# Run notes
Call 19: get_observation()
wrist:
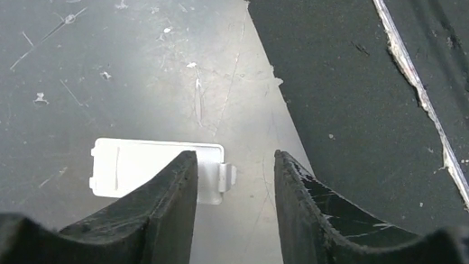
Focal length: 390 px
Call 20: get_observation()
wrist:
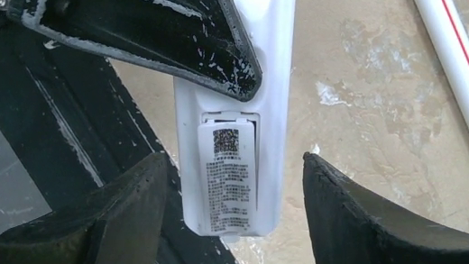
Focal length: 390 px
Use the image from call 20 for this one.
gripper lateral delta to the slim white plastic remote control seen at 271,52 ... Right by 1.4 cm.
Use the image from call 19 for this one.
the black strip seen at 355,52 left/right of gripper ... Right.
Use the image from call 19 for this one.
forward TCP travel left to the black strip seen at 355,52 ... 3.3 cm.
